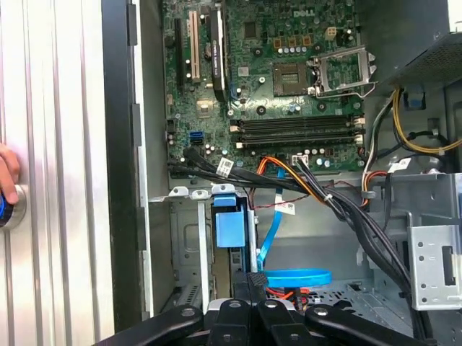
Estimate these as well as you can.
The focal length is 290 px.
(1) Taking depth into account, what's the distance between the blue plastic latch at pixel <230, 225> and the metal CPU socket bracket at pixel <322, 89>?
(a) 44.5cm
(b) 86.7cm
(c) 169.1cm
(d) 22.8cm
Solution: d
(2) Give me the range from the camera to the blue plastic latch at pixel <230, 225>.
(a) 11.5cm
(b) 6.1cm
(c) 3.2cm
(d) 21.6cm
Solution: d
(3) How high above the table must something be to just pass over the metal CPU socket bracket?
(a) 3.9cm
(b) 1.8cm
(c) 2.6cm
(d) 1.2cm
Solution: a
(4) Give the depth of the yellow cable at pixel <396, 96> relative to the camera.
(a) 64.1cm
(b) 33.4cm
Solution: b
